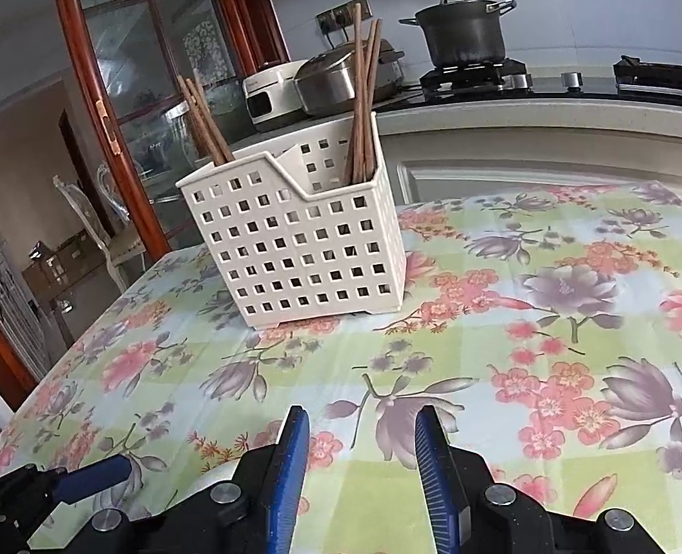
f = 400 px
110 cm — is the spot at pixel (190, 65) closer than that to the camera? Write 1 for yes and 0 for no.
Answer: 0
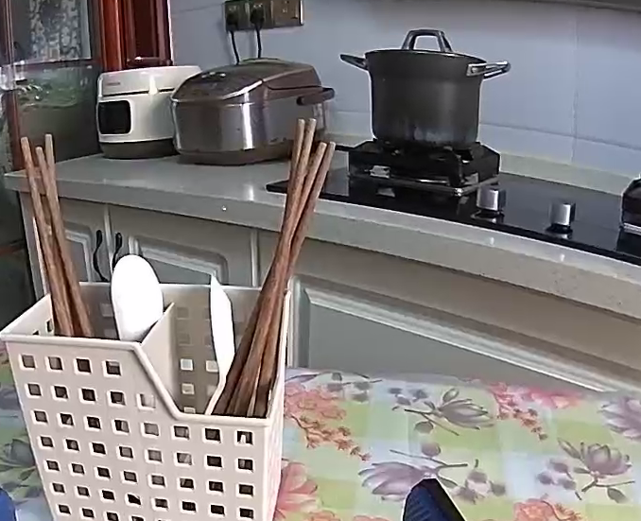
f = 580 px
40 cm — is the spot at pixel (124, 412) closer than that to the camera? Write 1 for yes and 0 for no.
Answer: 1
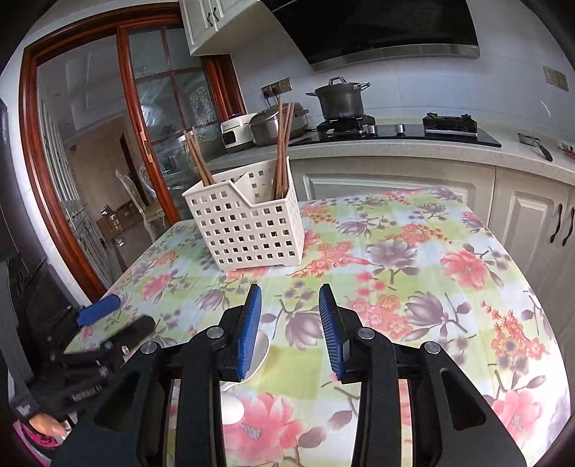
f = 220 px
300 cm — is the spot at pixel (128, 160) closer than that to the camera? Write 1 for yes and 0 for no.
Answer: 0
